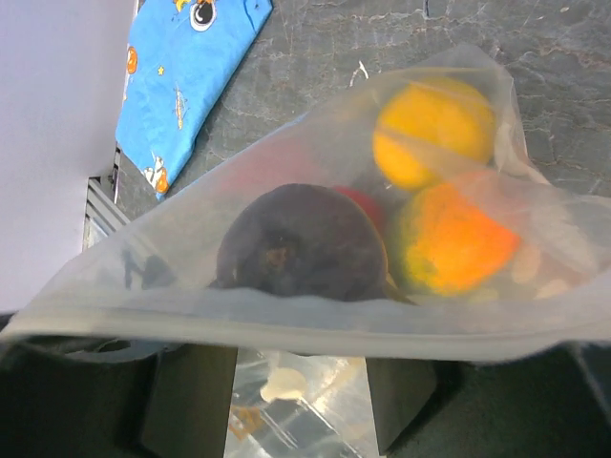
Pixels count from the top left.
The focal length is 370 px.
Input: Looking at this photo, would you say the spot at pixel (120, 134) is nearer to the camera than the spot at pixel (451, 71)?
Output: No
Input: Looking at this photo, would you say the spot at pixel (26, 114) is nearer to the camera than the spot at pixel (251, 78)?
Output: No
Input: Looking at this photo, would you say the spot at pixel (93, 146) is nearer to the camera than the spot at pixel (598, 144)?
Output: No
Input: How far would I have to move to get from the spot at pixel (120, 134) to the spot at pixel (26, 114) in a straight line? I need it in millimetres. Number only.
Output: 125
Input: What is the direct line distance between the spot at pixel (93, 146) and the spot at pixel (321, 406)? I need it in millimetres. Number only.
Output: 540
Input: 500 millimeters — is the spot at pixel (321, 406) closer than that to the camera?
Output: Yes
